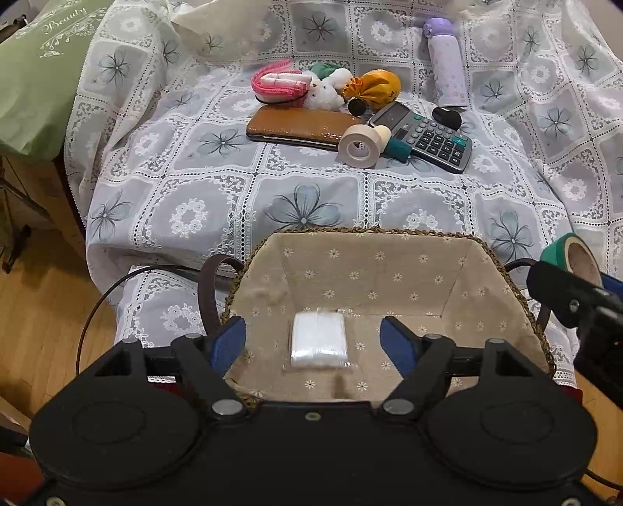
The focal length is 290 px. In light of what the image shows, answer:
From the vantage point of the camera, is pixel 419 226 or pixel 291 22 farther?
pixel 291 22

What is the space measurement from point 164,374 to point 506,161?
0.466 meters

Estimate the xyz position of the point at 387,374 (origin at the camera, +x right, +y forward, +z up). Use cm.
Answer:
(6.7, 24.7, -11.1)

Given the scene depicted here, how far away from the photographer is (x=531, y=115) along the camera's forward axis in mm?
366

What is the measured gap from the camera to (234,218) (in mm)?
277

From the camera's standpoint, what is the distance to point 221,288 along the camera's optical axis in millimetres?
274

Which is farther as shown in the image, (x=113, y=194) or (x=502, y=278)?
(x=113, y=194)

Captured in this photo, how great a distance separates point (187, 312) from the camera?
0.871 ft

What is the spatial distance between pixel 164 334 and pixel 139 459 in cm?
23.6

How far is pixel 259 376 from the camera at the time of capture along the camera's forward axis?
211 mm

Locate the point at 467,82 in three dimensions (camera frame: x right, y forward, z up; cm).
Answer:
(30.6, 45.0, 34.4)

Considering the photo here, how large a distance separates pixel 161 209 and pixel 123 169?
125 millimetres

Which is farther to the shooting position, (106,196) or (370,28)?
(370,28)

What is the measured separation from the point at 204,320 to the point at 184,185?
7.49 inches

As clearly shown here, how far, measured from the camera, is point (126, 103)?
0.353 m

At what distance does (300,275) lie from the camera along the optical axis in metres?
0.295

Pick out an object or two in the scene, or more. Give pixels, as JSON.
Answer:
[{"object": "tissue pack", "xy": [319, 341]}]

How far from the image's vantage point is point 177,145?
0.348 meters
